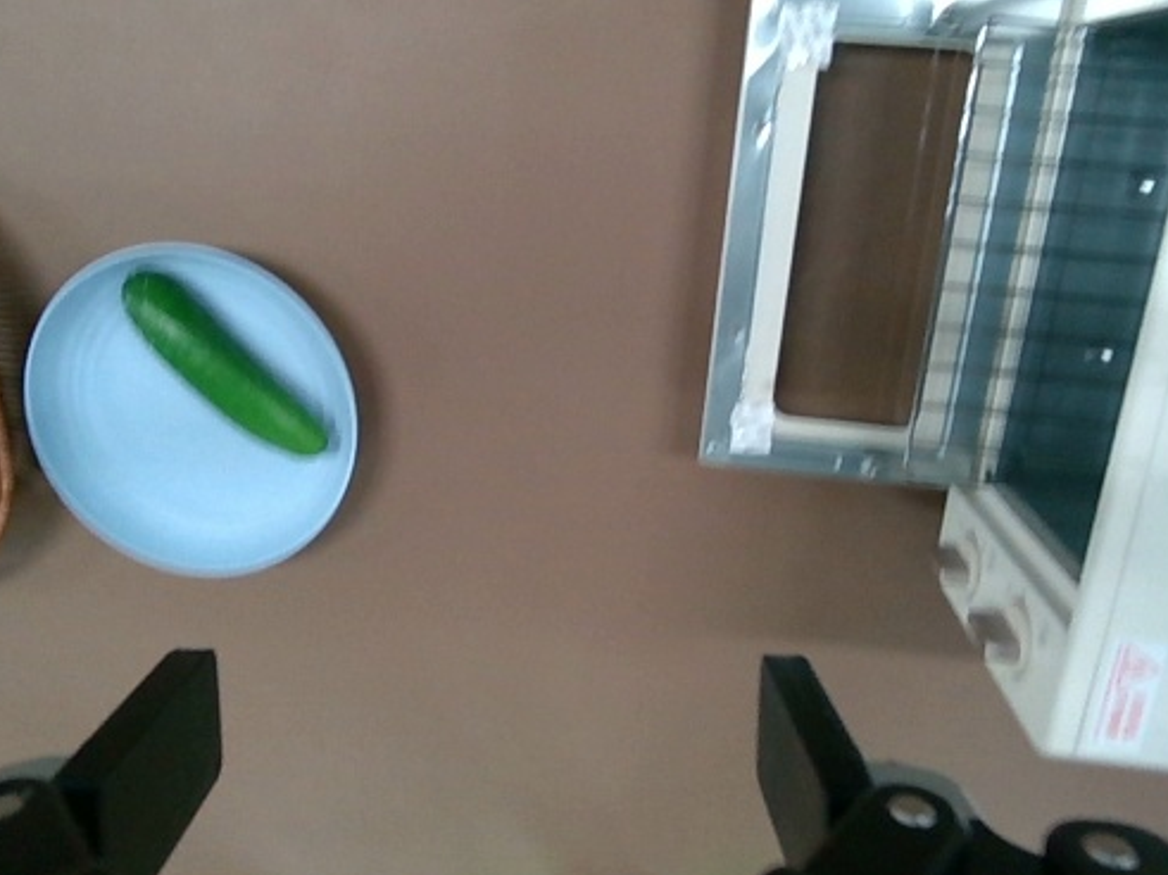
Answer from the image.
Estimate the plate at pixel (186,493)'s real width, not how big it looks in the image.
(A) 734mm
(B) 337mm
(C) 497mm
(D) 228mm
D
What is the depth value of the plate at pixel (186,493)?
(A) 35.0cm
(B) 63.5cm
B
